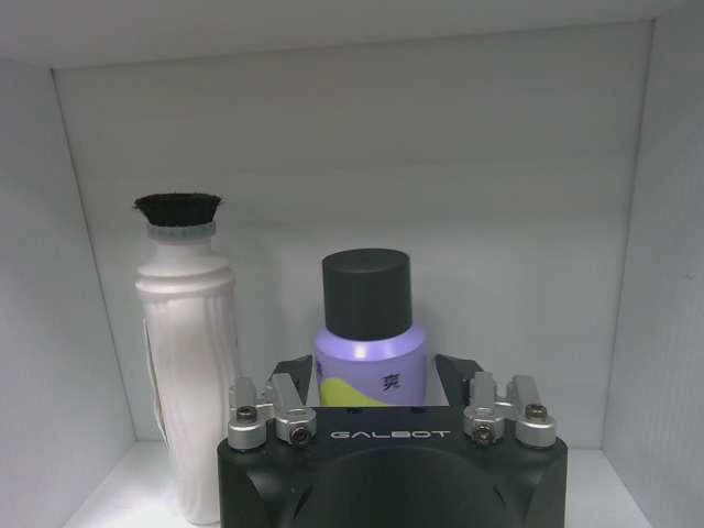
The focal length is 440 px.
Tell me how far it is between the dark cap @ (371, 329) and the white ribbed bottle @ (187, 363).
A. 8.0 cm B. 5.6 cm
A

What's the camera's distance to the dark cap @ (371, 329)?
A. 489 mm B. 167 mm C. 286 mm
B

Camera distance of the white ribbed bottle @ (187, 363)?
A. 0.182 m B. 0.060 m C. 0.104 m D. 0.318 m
A

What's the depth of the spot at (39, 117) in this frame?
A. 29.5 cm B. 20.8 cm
B

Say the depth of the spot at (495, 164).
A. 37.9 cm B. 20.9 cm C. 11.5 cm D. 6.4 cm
B

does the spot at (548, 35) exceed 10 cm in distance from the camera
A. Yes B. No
A

